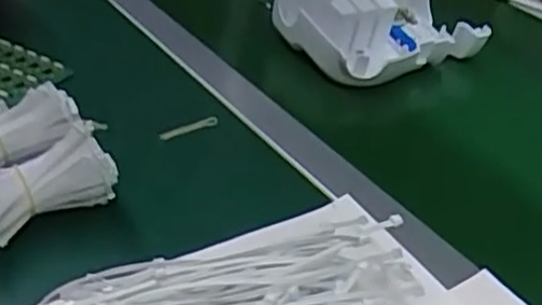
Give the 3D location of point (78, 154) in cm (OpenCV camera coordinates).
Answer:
(-12.1, 0.2, 44.1)

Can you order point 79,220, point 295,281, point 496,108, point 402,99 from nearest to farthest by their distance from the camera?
point 295,281
point 79,220
point 402,99
point 496,108

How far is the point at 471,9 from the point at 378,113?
22.0 cm

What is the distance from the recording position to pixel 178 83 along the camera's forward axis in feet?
2.19

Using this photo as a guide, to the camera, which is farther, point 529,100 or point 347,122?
point 529,100

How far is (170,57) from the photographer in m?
0.67

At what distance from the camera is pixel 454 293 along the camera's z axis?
1.399ft

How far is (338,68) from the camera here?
62.3cm

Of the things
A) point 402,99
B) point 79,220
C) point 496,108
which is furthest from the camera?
point 496,108

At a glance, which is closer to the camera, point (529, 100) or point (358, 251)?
point (358, 251)

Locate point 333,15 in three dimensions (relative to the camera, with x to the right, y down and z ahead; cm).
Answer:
(5.7, -12.4, 63.8)

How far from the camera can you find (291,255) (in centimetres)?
40.3

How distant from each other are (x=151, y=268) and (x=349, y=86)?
302 mm

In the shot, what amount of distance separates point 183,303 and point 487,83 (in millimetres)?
693

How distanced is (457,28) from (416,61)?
5.4 cm

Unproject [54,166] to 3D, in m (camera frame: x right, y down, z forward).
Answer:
(-0.137, 0.009, 0.444)

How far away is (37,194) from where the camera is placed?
447 millimetres

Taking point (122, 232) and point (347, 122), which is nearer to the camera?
point (122, 232)

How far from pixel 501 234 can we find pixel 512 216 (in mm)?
34

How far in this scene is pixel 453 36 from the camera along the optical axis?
67.6 centimetres

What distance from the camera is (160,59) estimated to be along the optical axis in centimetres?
69.2

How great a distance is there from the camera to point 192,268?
0.41 m

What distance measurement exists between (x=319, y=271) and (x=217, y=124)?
0.21 meters
